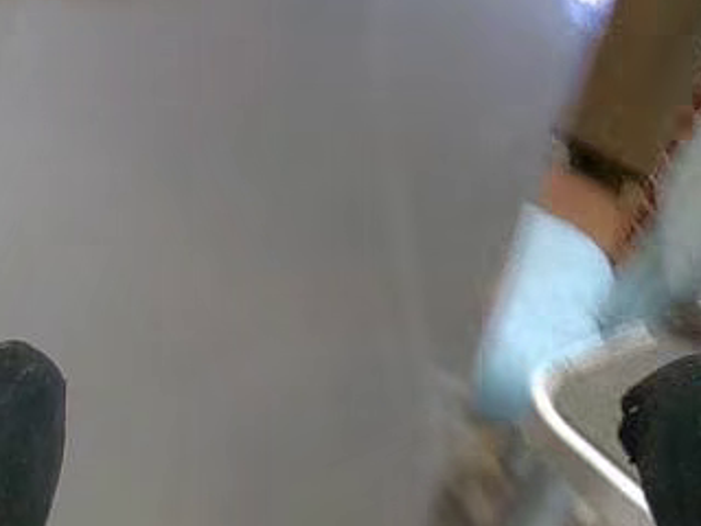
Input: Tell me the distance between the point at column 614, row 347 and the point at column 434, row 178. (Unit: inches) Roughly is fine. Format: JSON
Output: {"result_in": 21}
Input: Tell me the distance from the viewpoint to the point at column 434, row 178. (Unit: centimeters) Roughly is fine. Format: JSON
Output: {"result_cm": 40}
